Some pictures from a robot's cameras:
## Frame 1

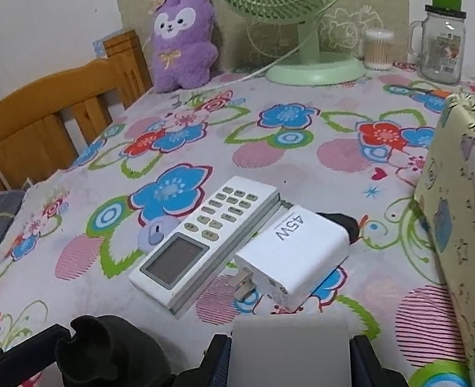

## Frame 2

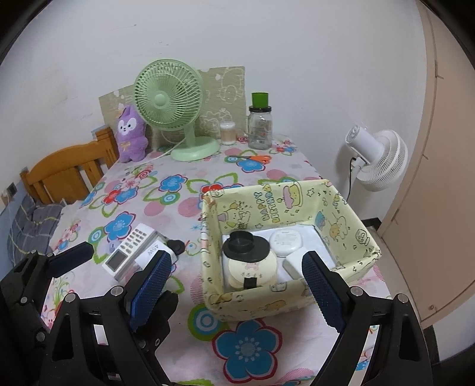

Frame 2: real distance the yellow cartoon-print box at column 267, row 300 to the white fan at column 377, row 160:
28 inches.
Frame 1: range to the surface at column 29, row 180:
35 inches.
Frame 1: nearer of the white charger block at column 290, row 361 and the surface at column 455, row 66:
The white charger block at column 290, row 361.
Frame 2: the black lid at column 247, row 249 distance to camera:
10 inches.
